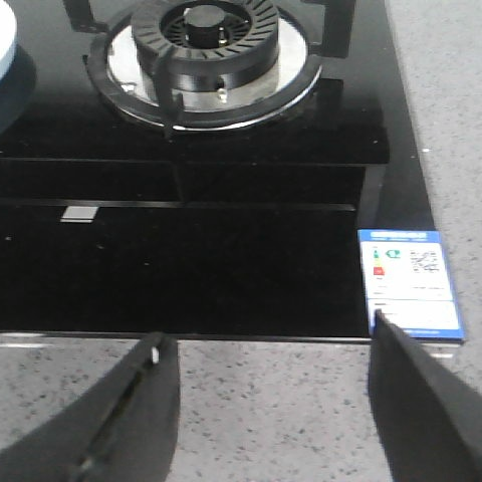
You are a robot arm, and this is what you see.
To get my fingers lined up with the blue-and-white label, which way and how far do I move sideways? Measure in centimetres. Roughly is fine. Number only. Use signs: + is right.

7

How far forward is the blue-and-white label, measured from the fingertips along where the gripper points? Measure in centimetres. Roughly is fine. Number only.

14

